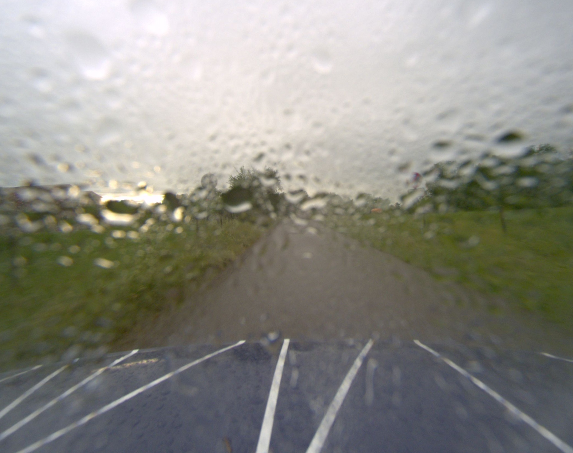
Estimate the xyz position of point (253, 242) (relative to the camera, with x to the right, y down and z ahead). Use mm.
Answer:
(-1755, 849, 13495)

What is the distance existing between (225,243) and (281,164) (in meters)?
26.9

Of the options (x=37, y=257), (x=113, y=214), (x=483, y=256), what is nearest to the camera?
(x=483, y=256)

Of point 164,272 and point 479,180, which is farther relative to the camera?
point 479,180

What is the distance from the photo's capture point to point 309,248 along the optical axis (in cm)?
1117

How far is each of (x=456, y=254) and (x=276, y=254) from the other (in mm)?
5848

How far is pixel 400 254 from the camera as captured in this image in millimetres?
8615

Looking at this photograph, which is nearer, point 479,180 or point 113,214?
point 113,214

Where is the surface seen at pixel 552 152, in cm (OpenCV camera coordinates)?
(7165, -1998, 6668)

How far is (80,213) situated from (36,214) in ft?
19.5

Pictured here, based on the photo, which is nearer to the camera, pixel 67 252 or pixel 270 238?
pixel 67 252

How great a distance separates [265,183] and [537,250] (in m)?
26.2

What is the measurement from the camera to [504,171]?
6727 cm

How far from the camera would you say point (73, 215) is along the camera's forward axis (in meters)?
38.0

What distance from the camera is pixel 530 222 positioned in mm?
11496

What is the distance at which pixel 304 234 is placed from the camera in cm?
1741

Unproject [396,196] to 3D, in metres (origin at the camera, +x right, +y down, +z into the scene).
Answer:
(4.11, -1.11, 9.41)

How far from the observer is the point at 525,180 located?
6593cm

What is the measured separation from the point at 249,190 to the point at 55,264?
896 inches

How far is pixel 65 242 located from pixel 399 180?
18.2 m

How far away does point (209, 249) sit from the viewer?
9.72 metres

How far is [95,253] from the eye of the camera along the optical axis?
981 cm

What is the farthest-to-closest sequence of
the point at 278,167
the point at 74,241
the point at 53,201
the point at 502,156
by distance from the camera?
the point at 502,156 → the point at 53,201 → the point at 278,167 → the point at 74,241
